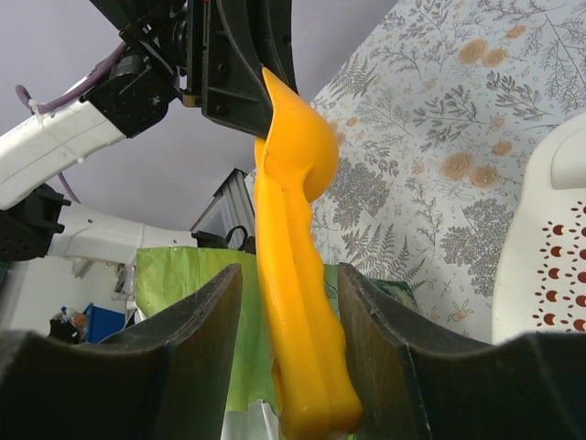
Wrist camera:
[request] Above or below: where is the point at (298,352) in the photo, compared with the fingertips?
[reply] below
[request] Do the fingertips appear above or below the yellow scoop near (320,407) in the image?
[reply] above
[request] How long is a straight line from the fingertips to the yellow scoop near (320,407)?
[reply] 6.2 cm
